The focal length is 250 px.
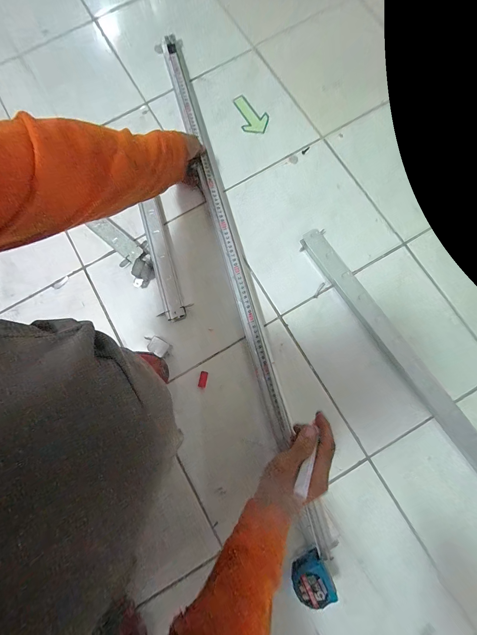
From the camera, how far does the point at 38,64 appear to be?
70.3 centimetres

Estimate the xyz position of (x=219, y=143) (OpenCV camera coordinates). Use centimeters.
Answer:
(-4.4, -40.7, 57.5)

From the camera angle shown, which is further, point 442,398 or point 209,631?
point 442,398

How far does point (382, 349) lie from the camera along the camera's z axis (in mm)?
473

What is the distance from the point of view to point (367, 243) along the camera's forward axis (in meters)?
0.512

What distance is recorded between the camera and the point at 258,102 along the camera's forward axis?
56.8 cm

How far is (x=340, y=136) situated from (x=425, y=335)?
0.472 meters

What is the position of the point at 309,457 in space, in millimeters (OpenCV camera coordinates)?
(91, 180, 320)

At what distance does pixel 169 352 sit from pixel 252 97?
608 mm

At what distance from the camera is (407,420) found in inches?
17.89

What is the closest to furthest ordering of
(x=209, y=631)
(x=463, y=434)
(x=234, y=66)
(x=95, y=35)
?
(x=209, y=631) → (x=463, y=434) → (x=234, y=66) → (x=95, y=35)

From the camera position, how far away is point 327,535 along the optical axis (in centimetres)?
41.0

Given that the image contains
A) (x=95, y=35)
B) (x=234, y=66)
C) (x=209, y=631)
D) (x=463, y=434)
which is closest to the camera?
(x=209, y=631)

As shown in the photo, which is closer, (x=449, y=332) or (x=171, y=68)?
(x=449, y=332)

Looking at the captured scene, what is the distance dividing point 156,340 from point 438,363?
0.544 metres

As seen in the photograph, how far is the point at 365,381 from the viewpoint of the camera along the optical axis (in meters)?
0.467

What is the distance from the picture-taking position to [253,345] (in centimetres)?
47.5

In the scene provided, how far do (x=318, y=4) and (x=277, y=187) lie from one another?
1.675 feet

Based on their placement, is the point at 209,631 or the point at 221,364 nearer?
the point at 209,631

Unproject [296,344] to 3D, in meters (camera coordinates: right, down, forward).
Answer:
(0.114, 0.053, 0.486)

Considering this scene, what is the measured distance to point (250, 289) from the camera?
19.17 inches

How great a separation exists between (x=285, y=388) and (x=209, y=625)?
30.1cm

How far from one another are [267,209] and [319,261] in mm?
158
